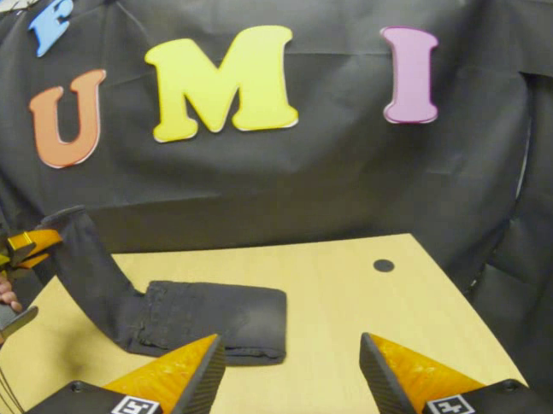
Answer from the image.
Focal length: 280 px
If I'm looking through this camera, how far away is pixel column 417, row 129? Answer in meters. Somewhere near 0.612 meters.
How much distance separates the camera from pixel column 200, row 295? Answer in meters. It's 0.513 meters away.
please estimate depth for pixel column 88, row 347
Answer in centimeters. I'd say 40.3 centimeters.
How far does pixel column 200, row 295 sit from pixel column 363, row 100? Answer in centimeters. They're about 61.1 centimeters apart.
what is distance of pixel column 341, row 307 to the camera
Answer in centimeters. About 50.7 centimeters from the camera.
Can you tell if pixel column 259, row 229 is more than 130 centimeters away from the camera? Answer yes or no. no
